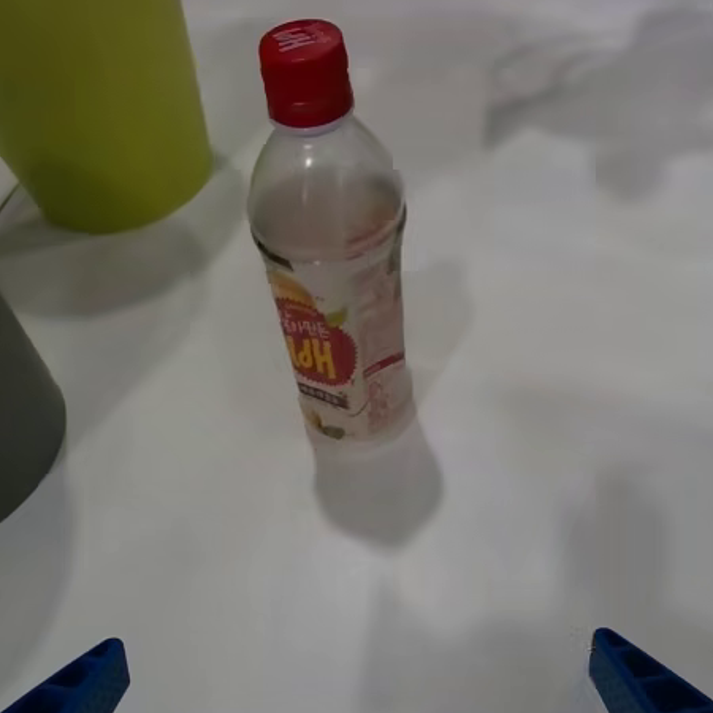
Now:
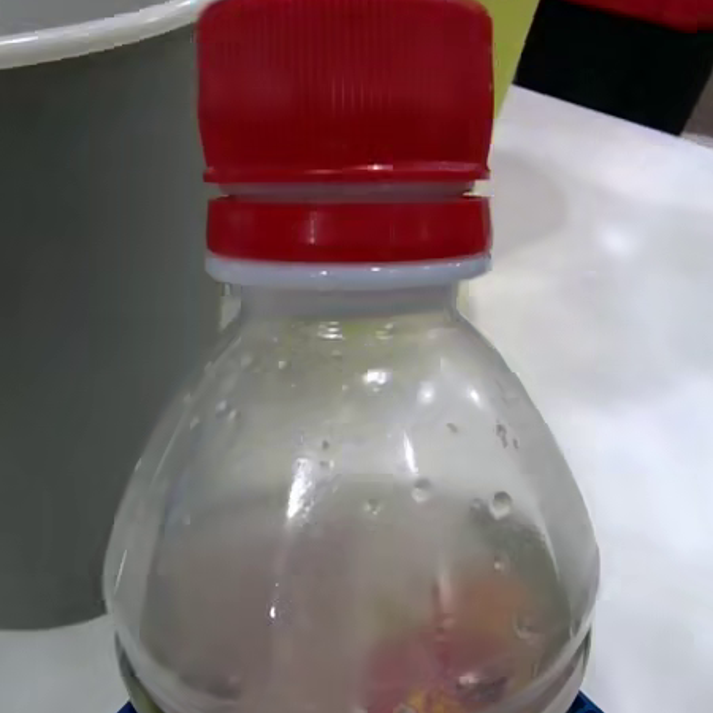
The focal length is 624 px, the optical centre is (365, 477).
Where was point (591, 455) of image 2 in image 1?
hidden
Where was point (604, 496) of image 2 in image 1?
hidden
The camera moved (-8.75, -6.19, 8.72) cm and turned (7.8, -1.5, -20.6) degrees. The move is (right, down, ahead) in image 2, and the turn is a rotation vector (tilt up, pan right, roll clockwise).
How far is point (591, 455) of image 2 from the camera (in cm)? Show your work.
Match in image 1: hidden, so can't triangulate
Depth ≈ 37.9 cm
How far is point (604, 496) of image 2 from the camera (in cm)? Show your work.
Match in image 1: hidden, so can't triangulate
Depth ≈ 36.0 cm
